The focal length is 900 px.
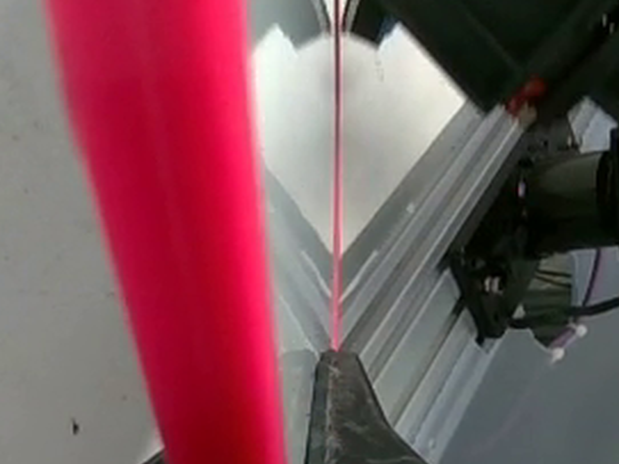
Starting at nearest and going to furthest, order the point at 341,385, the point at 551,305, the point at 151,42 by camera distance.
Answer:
the point at 151,42 < the point at 341,385 < the point at 551,305

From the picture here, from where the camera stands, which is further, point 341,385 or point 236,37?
point 341,385

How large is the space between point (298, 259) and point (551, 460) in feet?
0.957

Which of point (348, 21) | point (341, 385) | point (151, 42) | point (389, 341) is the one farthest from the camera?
point (389, 341)

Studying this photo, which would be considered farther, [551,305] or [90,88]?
[551,305]

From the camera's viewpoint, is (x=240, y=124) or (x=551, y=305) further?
(x=551, y=305)

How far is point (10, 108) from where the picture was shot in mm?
306

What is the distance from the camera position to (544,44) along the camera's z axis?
1.168ft

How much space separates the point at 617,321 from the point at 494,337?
22.6cm

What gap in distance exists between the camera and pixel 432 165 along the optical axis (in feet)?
1.700

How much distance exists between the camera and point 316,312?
425 millimetres

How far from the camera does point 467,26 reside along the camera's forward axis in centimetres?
37.1

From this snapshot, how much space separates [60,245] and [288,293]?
12.4cm

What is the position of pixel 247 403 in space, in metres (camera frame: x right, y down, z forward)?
(-0.003, 0.010, 0.051)

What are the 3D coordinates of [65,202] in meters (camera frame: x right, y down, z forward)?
(-0.086, -0.010, 0.320)

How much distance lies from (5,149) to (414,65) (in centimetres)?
27.1

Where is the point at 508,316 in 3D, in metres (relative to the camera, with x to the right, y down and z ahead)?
(0.124, 0.053, 0.554)

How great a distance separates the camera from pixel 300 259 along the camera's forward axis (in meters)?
0.418

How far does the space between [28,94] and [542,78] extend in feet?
0.654

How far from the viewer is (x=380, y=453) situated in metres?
0.097

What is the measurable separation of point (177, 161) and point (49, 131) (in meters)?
0.291

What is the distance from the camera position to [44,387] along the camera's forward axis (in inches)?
12.01

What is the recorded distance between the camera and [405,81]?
1.652 ft
